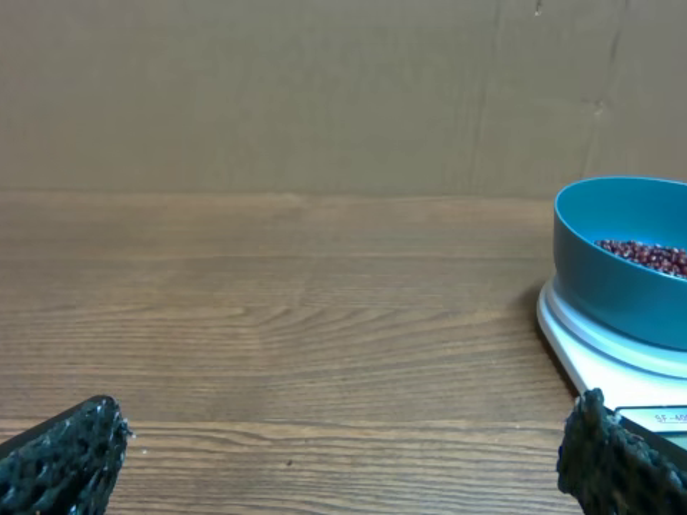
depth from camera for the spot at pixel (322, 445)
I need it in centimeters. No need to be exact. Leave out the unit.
28
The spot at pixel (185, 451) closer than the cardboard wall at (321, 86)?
yep
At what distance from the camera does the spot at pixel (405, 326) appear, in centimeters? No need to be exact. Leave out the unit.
38
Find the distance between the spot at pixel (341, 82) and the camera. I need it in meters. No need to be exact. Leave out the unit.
0.54
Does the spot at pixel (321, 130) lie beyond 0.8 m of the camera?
nope
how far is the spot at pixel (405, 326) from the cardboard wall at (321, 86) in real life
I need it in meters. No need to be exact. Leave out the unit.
0.32
